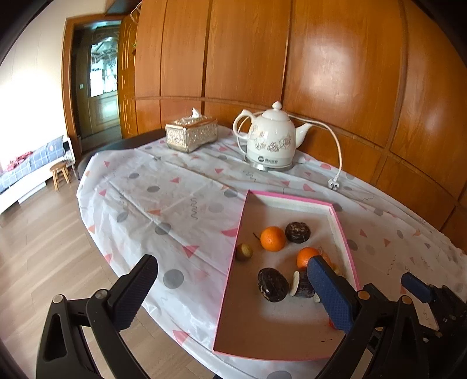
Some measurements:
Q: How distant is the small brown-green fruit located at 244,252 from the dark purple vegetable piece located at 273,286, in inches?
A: ~2.8 inches
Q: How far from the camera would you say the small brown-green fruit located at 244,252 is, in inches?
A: ~9.6 inches
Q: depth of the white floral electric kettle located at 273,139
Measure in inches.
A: ~17.8 inches
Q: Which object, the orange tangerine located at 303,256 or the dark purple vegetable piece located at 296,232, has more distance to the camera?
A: the dark purple vegetable piece
